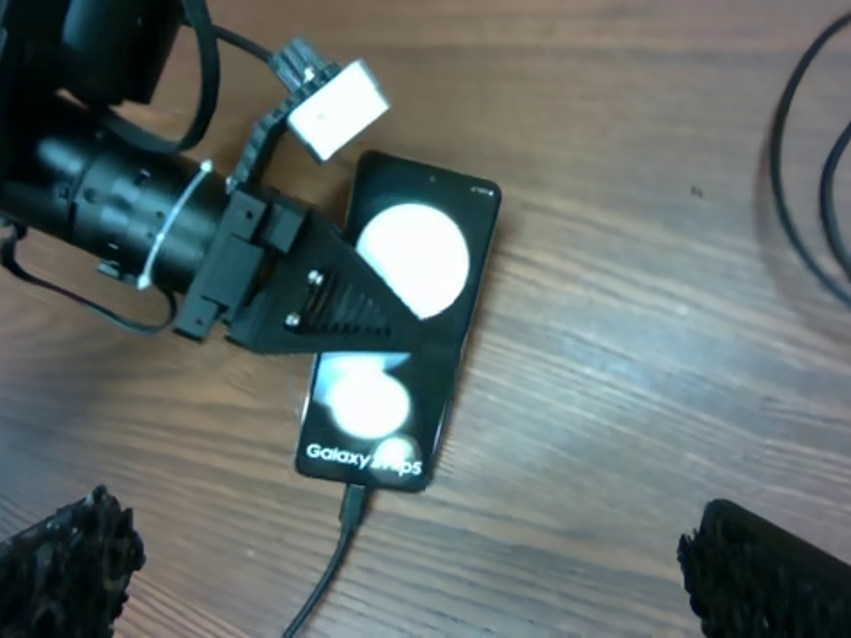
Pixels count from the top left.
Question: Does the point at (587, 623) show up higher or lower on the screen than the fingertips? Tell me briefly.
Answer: The point at (587, 623) is lower in the photo.

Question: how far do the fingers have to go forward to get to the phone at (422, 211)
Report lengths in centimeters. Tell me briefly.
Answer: 22.4 cm ahead.

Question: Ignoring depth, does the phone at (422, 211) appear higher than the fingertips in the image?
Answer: Yes.

